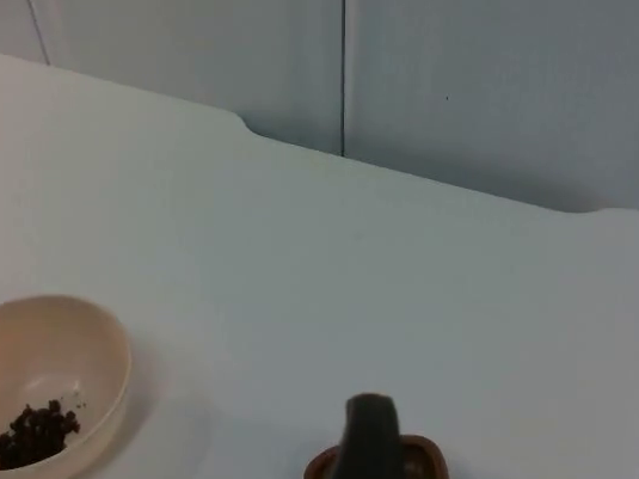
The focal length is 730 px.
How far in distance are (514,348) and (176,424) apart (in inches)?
10.56

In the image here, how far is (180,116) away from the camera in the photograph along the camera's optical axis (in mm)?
828

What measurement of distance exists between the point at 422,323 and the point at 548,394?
0.365 feet

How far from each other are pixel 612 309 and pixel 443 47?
10.63 inches

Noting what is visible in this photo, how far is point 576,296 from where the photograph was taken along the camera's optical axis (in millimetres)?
621

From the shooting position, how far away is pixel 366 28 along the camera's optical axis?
679mm

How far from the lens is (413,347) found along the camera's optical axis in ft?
1.909

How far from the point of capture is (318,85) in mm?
748

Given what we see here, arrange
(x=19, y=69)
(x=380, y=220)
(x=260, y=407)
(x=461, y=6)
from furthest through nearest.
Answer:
(x=19, y=69) > (x=380, y=220) > (x=461, y=6) > (x=260, y=407)

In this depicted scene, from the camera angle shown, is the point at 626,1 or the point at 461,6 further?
the point at 461,6

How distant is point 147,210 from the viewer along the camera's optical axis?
2.324 ft

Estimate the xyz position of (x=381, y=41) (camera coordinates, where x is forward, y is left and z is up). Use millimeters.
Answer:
(682, -58, 184)

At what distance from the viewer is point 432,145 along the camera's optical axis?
2.426 ft

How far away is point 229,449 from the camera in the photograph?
1.694 ft

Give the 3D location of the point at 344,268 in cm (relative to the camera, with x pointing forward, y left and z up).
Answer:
(64.7, -2.2, -2.6)

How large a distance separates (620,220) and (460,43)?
224mm

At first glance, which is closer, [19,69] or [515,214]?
[515,214]

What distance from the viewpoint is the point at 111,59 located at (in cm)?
85.2

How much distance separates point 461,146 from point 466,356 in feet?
0.788

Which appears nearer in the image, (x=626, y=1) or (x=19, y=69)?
(x=626, y=1)

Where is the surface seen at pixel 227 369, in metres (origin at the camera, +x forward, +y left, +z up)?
(0.567, 0.072, -0.102)

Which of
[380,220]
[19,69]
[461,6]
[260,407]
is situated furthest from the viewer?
[19,69]

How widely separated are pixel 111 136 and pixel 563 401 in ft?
1.753
